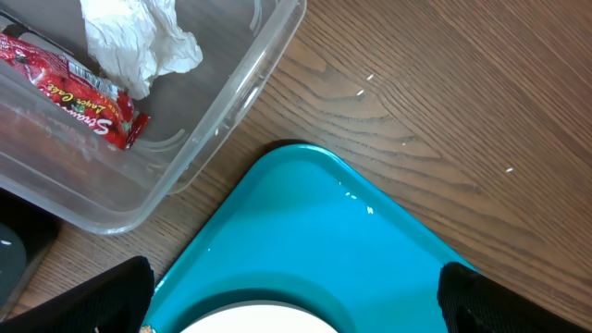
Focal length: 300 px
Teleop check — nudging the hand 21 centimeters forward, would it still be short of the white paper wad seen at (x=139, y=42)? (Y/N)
N
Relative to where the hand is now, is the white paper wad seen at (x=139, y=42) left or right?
left
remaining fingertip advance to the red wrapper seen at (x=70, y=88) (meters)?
0.121
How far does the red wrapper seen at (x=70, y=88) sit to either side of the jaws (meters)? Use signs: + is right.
-0.143
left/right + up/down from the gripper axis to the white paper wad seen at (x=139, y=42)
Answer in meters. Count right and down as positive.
[-0.093, -0.061]
